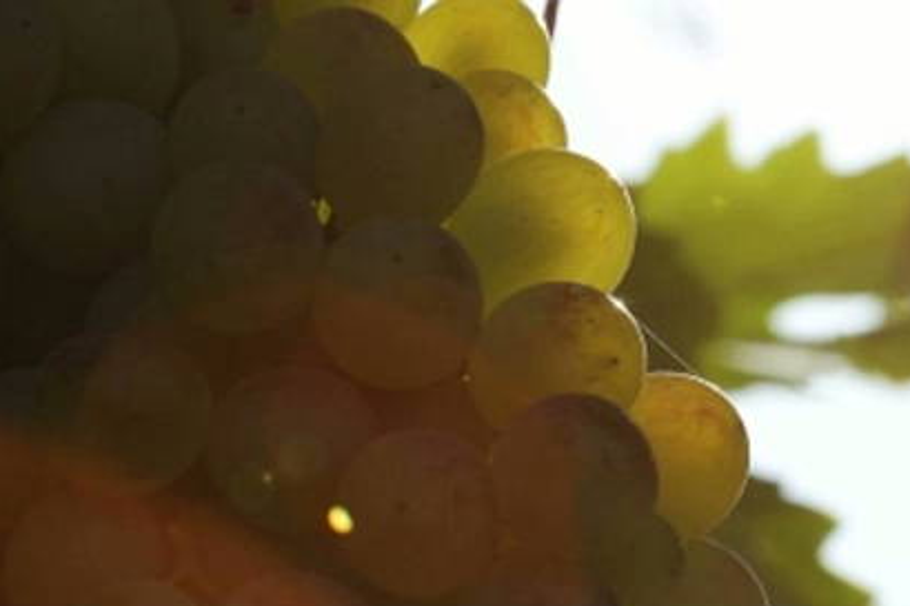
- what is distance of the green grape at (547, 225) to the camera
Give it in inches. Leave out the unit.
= 11.9
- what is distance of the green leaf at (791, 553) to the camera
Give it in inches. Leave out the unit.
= 14.9
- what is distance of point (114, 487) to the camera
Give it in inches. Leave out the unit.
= 11.0
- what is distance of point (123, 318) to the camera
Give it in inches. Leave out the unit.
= 11.3
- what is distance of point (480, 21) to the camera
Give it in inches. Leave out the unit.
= 12.5
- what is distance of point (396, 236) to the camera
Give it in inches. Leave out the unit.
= 11.3
